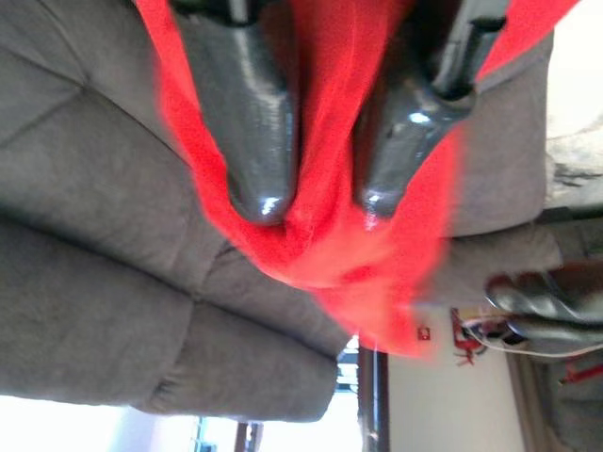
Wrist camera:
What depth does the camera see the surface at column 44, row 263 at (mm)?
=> Maybe 480 millimetres.
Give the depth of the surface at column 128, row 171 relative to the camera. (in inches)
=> The camera is 22.1 inches from the surface at column 128, row 171.
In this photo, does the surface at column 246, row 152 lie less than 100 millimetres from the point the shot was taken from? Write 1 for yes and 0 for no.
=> 1
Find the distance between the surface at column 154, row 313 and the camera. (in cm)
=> 64.7 centimetres, roughly.
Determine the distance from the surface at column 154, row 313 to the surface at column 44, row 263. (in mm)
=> Around 212 millimetres, point to point.
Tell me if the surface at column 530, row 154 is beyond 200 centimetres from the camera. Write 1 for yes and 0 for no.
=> 0
